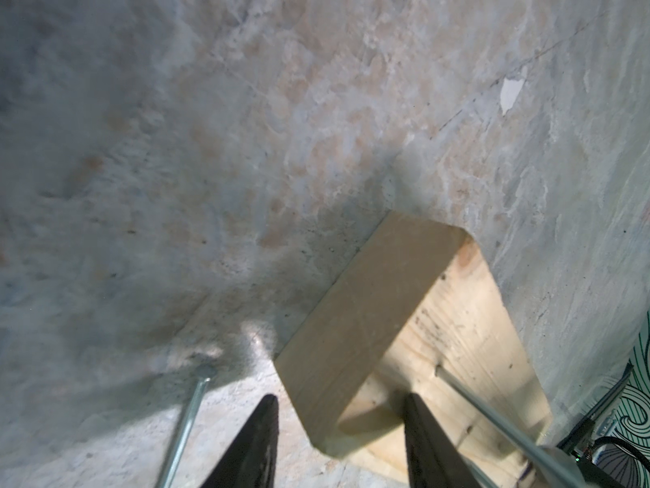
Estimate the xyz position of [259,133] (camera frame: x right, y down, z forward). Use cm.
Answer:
(-2.0, -3.2, 8.6)

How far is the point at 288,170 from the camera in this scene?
0.093 metres

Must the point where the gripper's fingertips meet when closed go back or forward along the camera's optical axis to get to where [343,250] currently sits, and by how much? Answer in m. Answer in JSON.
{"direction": "forward", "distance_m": 0.017}

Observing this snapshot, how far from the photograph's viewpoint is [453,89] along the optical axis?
11.8 cm

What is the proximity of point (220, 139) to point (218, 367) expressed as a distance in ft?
0.236

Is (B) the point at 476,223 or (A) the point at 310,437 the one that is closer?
(A) the point at 310,437

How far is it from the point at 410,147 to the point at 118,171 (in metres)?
0.100

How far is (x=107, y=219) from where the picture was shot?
7.4 centimetres

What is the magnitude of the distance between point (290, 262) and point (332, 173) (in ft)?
0.111

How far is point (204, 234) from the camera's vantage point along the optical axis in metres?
0.086

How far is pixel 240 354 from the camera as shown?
4.00 inches

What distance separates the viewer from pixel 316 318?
10.8 centimetres

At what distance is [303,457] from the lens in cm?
13.0

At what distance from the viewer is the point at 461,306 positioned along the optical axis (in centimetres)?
9.2

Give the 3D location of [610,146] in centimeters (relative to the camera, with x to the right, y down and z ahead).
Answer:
(23.2, -7.4, 21.0)

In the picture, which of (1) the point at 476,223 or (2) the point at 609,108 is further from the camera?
(2) the point at 609,108

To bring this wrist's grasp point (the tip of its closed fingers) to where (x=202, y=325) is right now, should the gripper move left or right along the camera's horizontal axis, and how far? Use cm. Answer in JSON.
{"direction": "left", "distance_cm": 4.5}

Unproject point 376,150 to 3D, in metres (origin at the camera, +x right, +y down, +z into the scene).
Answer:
(0.021, -0.034, 0.107)

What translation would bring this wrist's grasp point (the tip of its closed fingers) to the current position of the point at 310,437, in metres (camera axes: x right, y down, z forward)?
(-0.009, 0.002, -0.014)

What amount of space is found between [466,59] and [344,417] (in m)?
0.140

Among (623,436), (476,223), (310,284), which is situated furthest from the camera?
(623,436)

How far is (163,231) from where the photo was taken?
8.1 cm

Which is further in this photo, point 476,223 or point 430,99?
point 476,223

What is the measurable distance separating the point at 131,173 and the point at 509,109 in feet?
0.551

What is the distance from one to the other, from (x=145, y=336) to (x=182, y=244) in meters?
0.029

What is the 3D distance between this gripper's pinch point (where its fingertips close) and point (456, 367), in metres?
0.046

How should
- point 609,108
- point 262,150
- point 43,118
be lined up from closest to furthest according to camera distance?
point 43,118
point 262,150
point 609,108
